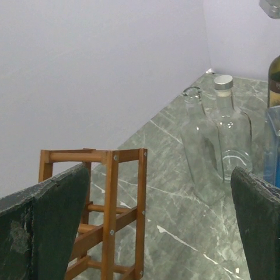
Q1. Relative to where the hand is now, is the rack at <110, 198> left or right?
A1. From what I can see, left.

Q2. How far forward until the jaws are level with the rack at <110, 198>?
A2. 7.5 centimetres forward.

